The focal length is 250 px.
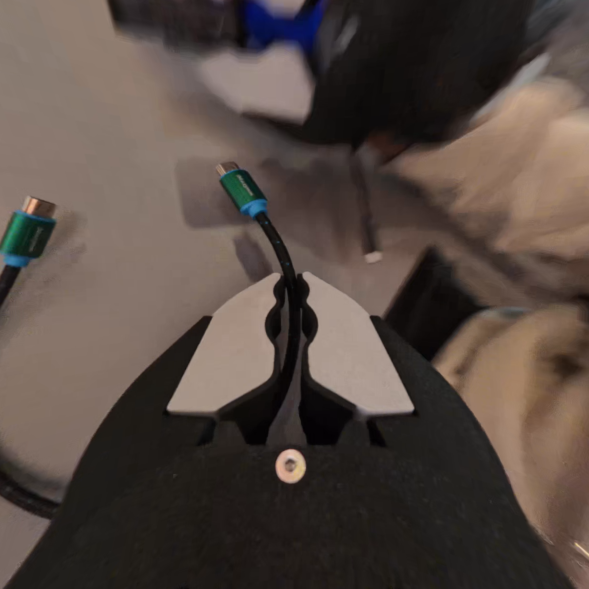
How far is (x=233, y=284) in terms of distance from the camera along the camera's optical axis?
0.190 m

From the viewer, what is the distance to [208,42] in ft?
0.402

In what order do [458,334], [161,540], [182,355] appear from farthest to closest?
[458,334] > [182,355] > [161,540]

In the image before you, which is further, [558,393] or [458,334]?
[458,334]

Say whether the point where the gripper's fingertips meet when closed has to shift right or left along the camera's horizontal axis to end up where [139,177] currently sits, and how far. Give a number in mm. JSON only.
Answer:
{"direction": "left", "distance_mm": 124}

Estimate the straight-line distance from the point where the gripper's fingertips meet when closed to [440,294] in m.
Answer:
0.260

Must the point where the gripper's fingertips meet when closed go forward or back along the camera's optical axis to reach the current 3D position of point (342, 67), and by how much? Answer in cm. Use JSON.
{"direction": "back", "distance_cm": 2.4}

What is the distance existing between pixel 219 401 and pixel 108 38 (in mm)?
352

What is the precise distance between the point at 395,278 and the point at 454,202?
89 mm

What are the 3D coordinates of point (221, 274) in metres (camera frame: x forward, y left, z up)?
(0.191, 0.056, 0.015)

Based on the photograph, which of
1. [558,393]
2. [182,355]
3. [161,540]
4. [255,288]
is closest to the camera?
[161,540]

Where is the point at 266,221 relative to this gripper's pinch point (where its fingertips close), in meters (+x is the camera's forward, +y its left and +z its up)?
(-0.002, 0.015, 0.032)

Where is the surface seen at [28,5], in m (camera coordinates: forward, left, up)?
(0.225, 0.242, 0.264)

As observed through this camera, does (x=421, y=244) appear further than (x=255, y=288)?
Yes

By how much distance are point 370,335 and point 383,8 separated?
136 mm

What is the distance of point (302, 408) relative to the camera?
0.171 m

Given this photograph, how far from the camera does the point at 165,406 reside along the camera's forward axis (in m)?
0.064

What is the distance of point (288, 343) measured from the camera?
142 mm

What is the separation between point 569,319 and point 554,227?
102 mm

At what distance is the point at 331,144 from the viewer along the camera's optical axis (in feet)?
0.481

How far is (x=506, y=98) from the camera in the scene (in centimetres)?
17.2

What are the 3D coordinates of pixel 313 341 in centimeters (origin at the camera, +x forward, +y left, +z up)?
(8.3, -0.6, -1.6)

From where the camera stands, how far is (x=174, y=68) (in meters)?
0.238

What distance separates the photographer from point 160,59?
0.779 feet

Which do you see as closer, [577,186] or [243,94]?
[243,94]

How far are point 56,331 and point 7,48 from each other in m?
0.254

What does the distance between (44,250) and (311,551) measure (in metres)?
0.215
